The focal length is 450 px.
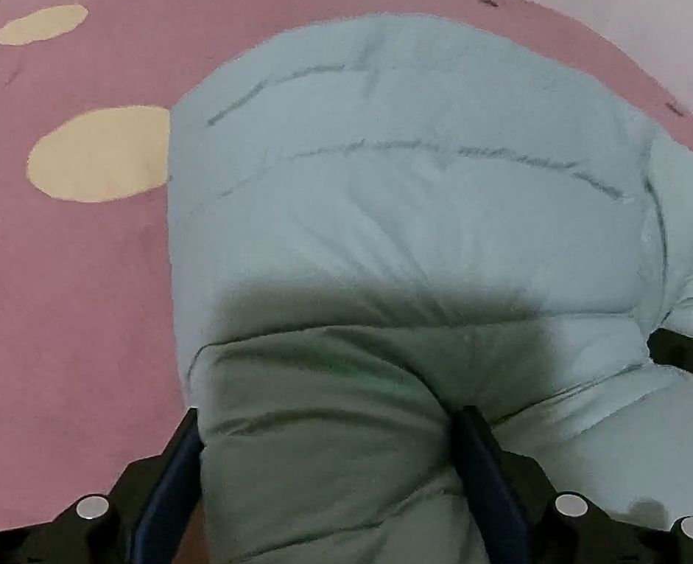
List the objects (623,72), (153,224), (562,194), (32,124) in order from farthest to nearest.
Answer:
(623,72) → (32,124) → (153,224) → (562,194)

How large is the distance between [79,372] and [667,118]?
74.3 centimetres

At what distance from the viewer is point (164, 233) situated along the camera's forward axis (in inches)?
8.09

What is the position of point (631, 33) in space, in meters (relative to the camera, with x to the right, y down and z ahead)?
(0.640, -0.567, 0.760)

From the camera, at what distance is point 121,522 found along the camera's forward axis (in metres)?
0.067

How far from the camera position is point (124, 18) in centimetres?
33.7

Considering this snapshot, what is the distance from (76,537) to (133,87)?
30.4 cm

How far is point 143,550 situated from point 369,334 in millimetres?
66

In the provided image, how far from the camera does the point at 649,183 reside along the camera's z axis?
14.1 cm

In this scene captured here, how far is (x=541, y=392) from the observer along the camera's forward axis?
4.74 inches

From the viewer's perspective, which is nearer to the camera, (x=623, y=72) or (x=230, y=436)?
(x=230, y=436)

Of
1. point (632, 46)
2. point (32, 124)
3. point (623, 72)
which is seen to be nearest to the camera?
point (32, 124)

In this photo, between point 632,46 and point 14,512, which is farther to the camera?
point 632,46

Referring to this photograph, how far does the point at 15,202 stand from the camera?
198mm

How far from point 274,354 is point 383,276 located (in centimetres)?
3.1

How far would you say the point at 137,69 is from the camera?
291mm

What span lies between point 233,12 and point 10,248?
0.307m

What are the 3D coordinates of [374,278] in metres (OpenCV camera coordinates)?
(0.007, -0.001, 0.106)

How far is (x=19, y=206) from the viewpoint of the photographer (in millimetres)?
198

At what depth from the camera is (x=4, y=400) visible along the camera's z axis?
13.6 cm

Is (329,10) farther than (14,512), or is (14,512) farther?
(329,10)

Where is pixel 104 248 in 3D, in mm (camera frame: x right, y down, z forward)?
(-114, -17, 193)

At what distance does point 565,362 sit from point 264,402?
0.086m
